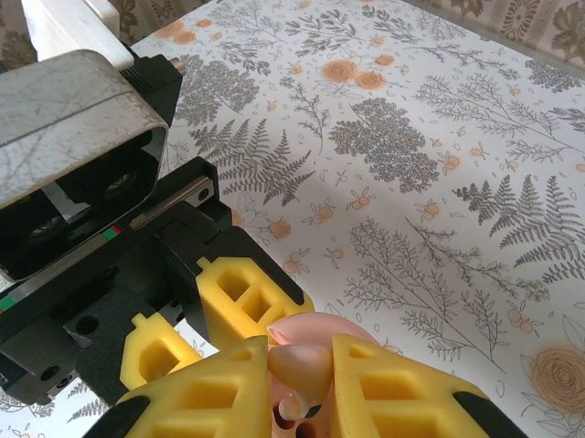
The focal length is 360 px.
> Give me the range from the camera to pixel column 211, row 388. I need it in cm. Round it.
approximately 7 centimeters
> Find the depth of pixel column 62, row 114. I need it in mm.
approximately 65 millimeters
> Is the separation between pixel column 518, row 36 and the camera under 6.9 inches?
no
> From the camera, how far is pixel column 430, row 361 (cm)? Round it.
approximately 26 centimeters
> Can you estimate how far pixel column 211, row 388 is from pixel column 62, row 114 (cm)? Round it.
approximately 6 centimeters
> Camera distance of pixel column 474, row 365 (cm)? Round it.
approximately 25 centimeters
